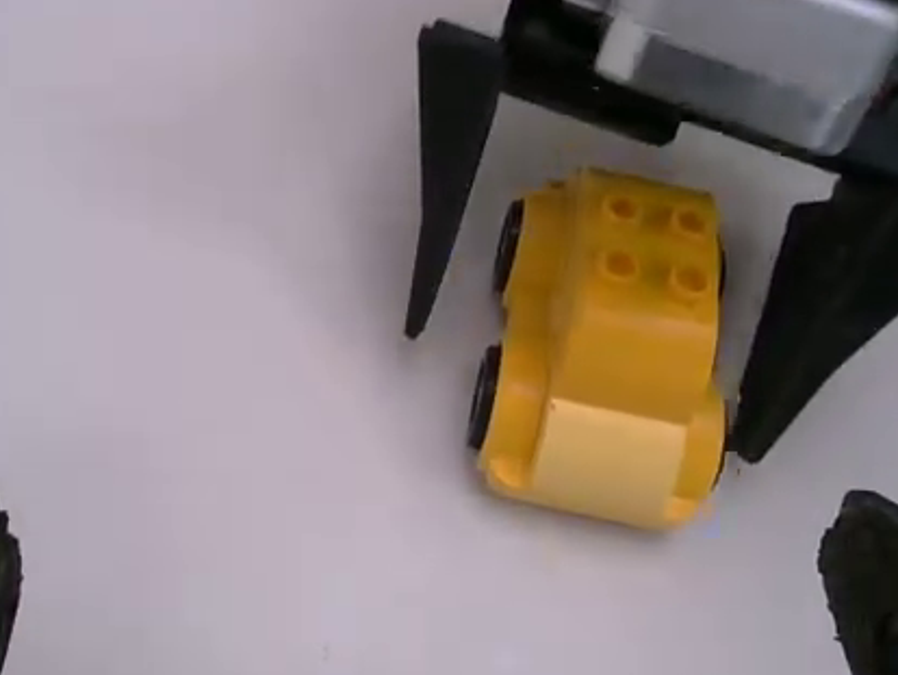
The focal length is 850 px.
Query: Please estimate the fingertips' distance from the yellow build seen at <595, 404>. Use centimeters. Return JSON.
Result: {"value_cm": 10.8}
